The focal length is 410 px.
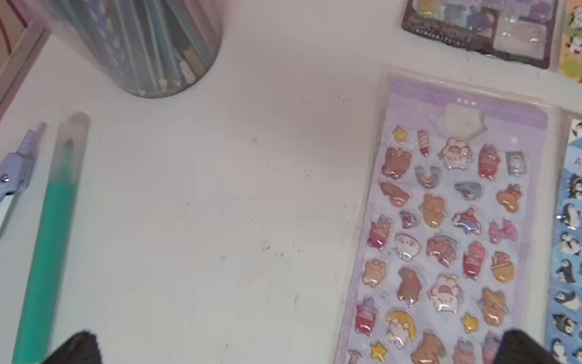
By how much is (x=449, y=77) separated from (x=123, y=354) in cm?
24.9

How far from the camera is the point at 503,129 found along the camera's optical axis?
0.821 feet

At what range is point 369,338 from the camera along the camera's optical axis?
239mm

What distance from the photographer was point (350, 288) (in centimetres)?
24.3

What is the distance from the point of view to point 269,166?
0.256 meters

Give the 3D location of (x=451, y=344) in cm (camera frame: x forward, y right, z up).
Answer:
(23.6, 8.8, -8.1)

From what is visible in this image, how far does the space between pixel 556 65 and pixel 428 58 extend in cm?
8.1

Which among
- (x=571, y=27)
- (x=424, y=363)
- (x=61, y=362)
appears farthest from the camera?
(x=571, y=27)

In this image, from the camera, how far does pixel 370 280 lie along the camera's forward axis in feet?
0.798

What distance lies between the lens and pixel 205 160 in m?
0.260

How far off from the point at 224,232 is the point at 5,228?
141mm

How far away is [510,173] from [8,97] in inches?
13.13

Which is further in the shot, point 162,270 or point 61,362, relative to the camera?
point 162,270

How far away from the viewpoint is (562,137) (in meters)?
0.248

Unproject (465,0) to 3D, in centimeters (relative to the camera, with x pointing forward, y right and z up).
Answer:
(26.4, 11.8, 11.5)

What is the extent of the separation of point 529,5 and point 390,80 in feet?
0.350

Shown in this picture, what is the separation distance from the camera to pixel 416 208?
0.811ft

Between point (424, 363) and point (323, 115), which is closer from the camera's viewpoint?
point (424, 363)

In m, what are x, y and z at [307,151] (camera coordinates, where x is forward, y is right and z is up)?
(0.256, 0.011, 0.019)

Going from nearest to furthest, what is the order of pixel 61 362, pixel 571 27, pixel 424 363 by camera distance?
pixel 61 362
pixel 424 363
pixel 571 27

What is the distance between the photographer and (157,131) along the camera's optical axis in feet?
0.869

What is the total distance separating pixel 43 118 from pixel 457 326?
28.4 centimetres
